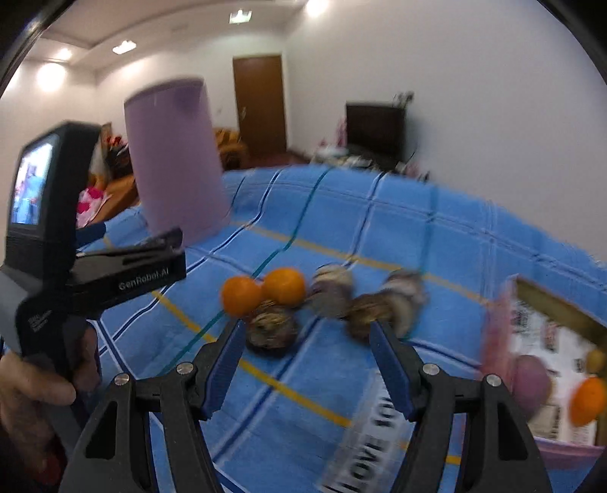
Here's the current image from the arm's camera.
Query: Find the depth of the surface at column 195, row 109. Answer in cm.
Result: The surface at column 195, row 109 sits about 22.1 centimeters away.
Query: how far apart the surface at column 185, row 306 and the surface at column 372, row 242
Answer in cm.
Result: Just about 20.5 centimeters.
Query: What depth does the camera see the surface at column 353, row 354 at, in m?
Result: 0.160 meters.
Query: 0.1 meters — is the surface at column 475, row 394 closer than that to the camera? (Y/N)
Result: Y
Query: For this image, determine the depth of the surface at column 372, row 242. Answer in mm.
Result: Estimated at 249 millimeters.
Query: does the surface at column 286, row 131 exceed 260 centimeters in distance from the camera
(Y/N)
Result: Y
